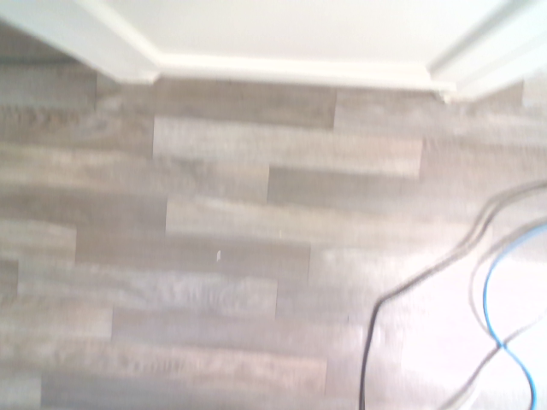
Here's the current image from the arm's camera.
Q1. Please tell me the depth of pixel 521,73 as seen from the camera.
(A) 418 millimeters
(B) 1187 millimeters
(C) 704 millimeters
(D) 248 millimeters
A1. (C) 704 millimeters

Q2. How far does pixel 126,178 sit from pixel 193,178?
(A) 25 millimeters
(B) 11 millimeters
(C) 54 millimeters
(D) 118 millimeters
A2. (D) 118 millimeters

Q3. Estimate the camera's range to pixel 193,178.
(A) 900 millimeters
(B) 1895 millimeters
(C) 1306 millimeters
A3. (A) 900 millimeters

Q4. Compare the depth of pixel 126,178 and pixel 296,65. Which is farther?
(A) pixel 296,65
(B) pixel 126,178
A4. (B) pixel 126,178

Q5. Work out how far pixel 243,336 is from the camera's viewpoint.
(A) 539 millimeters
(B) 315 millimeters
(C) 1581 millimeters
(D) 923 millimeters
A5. (D) 923 millimeters

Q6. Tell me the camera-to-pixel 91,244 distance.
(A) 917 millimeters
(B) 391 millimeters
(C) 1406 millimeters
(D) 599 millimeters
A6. (A) 917 millimeters

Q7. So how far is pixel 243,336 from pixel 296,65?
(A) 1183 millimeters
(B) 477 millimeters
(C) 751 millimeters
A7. (B) 477 millimeters

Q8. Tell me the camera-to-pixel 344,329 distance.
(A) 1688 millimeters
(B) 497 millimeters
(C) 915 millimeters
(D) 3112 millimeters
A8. (C) 915 millimeters

